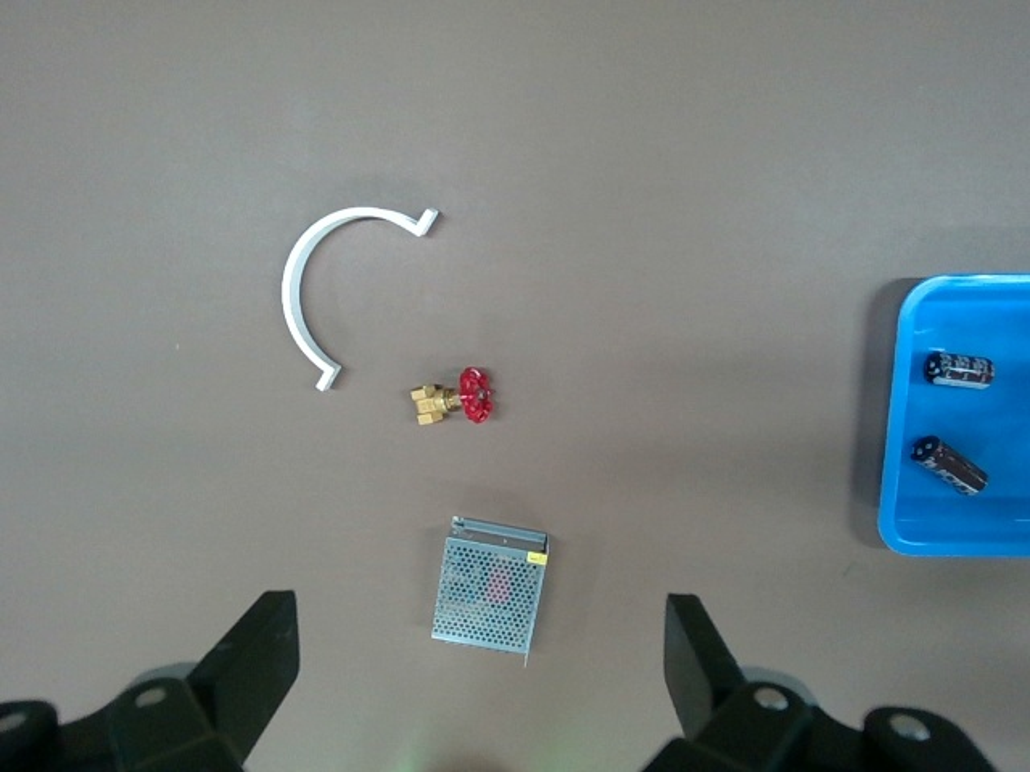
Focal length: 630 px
**Question:** Along the viewing direction, how far away is the red-handled brass valve? Use cm.
**Answer:** Approx. 58.7cm.

**Question:** distance the electrolytic capacitor near (931, 451) and the perforated metal box near (494, 563)
Use cm.
**Answer:** Approx. 42.4cm.

**Question:** Does the perforated metal box fit in 20cm of space side to side? True or false?
**Answer:** True.

**Question:** Need depth of the electrolytic capacitor near (931, 451) from the camera. Use cm.
**Answer:** Approx. 57.8cm.

